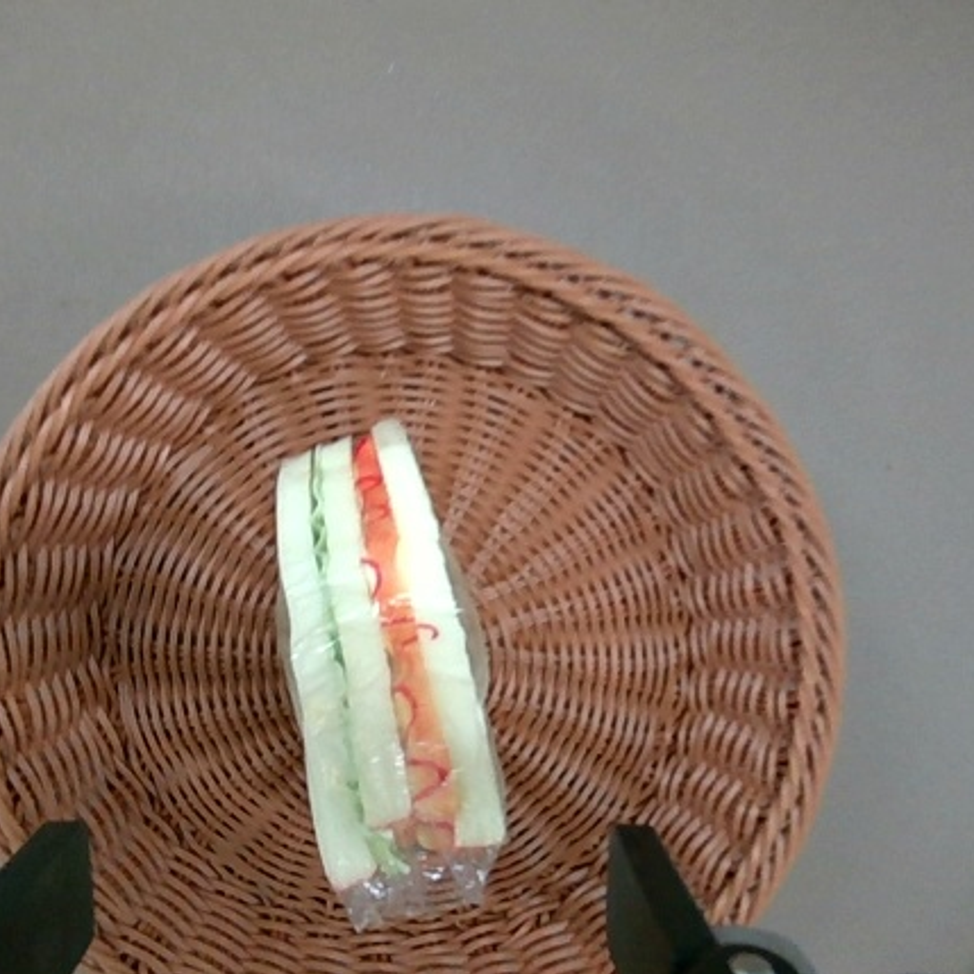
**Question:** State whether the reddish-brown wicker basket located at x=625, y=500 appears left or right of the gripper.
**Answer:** right

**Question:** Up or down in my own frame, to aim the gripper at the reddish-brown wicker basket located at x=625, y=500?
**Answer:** up

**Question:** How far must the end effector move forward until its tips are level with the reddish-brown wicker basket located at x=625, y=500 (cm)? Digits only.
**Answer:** 17.1

